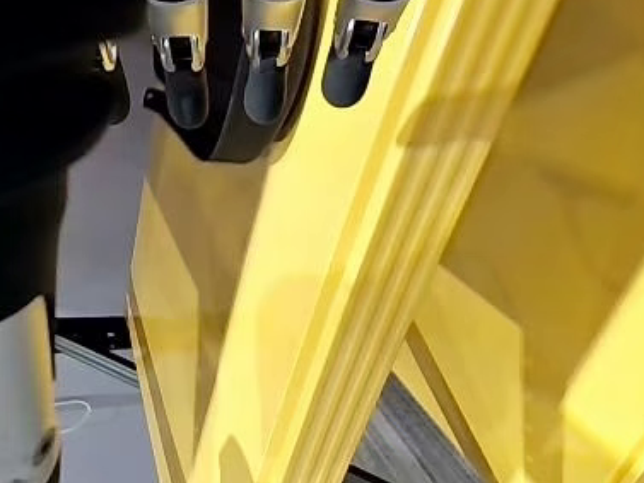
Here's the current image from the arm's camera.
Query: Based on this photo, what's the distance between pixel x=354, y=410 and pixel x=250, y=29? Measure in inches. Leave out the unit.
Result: 8.0
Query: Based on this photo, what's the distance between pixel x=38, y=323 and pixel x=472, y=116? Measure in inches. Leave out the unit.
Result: 7.7
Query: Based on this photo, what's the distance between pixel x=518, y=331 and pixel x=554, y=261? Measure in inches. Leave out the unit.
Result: 3.5
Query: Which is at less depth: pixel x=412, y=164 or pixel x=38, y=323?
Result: pixel x=38, y=323
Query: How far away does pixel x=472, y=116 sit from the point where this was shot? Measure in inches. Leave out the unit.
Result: 8.9
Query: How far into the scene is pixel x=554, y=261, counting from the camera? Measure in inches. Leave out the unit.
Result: 23.5
